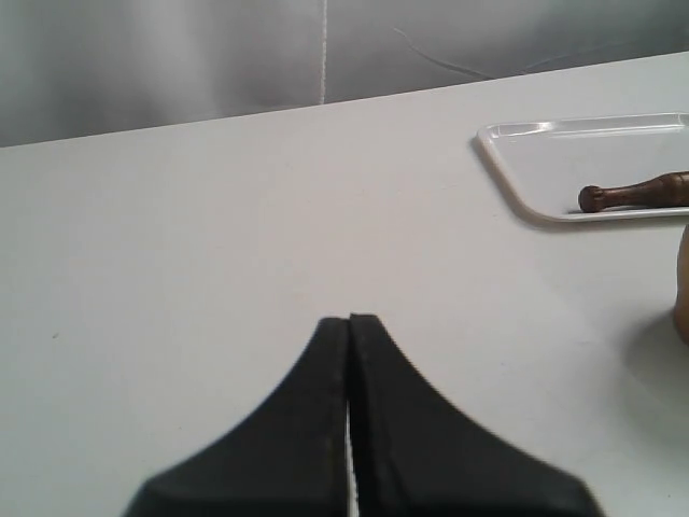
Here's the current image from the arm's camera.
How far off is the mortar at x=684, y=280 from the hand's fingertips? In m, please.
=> 0.276 meters
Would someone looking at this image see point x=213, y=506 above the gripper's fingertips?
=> No
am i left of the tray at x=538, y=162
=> Yes
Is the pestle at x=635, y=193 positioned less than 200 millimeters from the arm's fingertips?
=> No
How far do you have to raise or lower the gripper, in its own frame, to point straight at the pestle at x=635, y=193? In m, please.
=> Down 0.043 meters
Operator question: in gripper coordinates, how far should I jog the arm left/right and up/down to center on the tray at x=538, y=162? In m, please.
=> Right 0.176 meters; down 0.036 meters
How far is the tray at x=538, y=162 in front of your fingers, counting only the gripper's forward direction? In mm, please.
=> 375 millimeters
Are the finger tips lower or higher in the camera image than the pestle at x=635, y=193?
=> Lower
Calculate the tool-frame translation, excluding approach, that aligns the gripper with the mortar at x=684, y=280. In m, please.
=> Right 0.197 meters; down 0.063 meters
